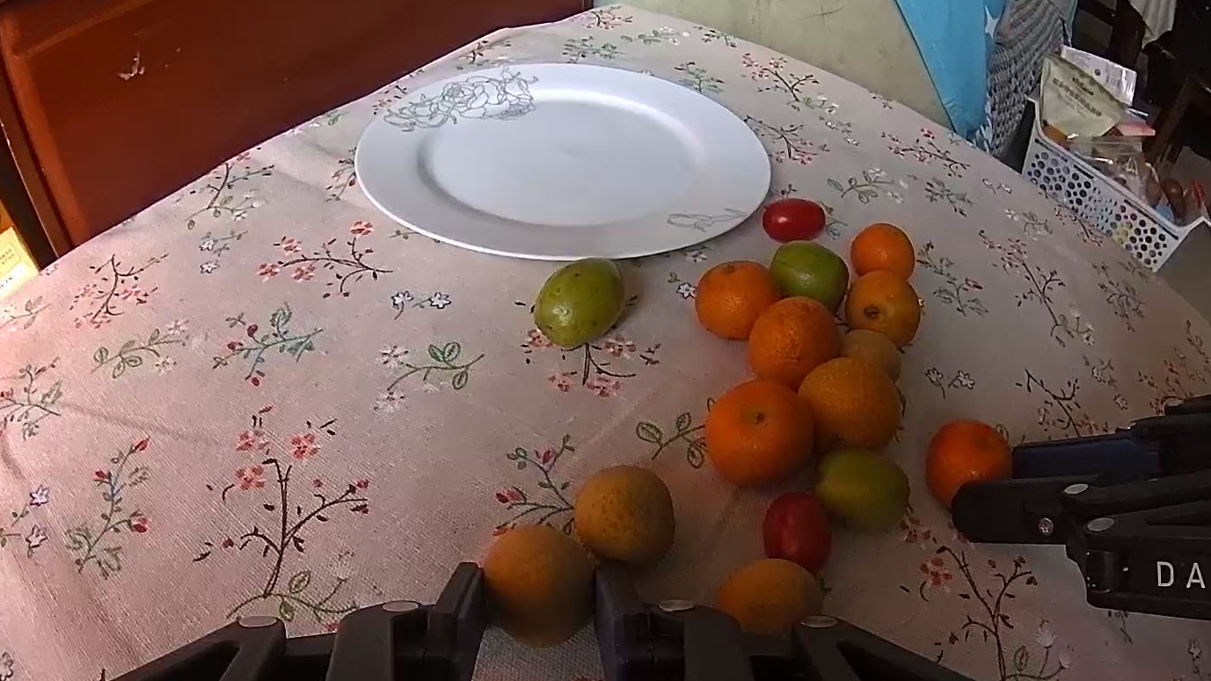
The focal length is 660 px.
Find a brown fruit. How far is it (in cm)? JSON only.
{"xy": [539, 583], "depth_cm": 14.3}
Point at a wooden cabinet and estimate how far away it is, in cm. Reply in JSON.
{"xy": [279, 7], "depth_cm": 29.5}
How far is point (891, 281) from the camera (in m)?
0.222
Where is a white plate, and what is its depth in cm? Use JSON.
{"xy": [560, 163], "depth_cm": 30.8}
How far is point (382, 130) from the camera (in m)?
0.311
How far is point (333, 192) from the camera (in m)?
0.299
